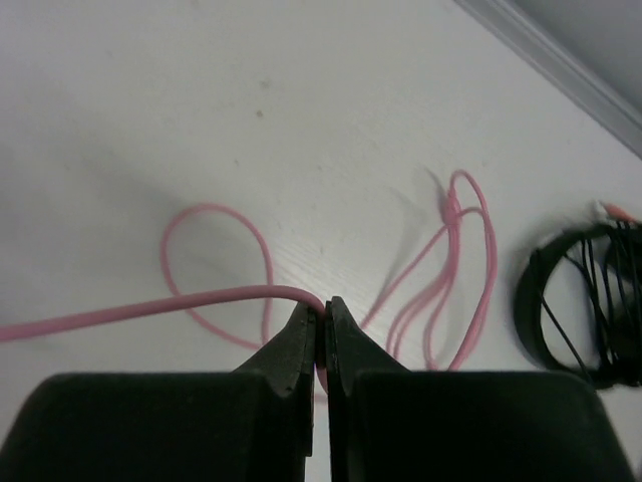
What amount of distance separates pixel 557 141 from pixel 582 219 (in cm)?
8.6

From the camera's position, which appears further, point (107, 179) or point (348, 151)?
point (348, 151)

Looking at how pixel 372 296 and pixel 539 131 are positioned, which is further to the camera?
pixel 539 131

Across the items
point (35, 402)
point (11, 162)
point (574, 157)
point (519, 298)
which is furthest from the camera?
point (574, 157)

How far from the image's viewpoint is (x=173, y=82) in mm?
329

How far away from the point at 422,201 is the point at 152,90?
256 millimetres

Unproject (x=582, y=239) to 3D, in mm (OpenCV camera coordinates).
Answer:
(235, -4, 357)

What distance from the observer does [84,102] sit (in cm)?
31.6

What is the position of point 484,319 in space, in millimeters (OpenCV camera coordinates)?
(155, 75, 385)

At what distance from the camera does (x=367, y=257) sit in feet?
1.188

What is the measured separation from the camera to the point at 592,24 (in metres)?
0.401

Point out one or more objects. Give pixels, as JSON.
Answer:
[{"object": "thin pink cable", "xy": [161, 304]}]

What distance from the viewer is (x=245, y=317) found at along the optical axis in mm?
340

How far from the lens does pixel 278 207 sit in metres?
0.346

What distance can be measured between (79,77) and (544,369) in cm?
49.7

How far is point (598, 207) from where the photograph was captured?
41.2cm

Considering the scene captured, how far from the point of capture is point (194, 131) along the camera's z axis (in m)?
0.332

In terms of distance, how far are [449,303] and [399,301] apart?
0.168 feet
